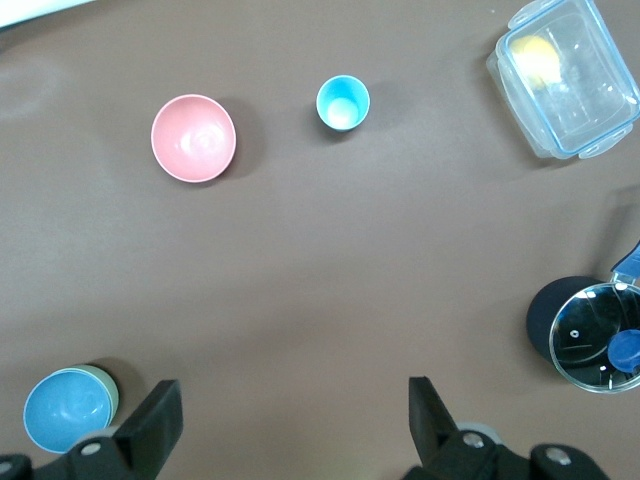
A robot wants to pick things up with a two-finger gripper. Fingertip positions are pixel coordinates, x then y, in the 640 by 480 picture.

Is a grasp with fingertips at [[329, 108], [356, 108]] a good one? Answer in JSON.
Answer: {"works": false, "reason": "too_narrow"}

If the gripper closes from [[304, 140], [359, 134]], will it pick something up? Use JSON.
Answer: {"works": false, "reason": "slips"}

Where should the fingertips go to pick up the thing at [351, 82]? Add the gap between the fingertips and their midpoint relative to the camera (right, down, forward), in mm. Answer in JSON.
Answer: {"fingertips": [[315, 108], [370, 108]], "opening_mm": 90, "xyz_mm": [33, -216, 625]}

